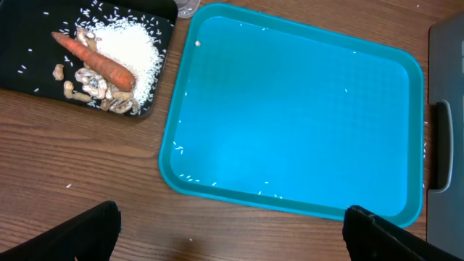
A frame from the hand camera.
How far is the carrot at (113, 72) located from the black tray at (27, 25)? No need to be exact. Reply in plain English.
approx 16 centimetres
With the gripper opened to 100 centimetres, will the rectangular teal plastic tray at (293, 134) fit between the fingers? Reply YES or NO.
YES
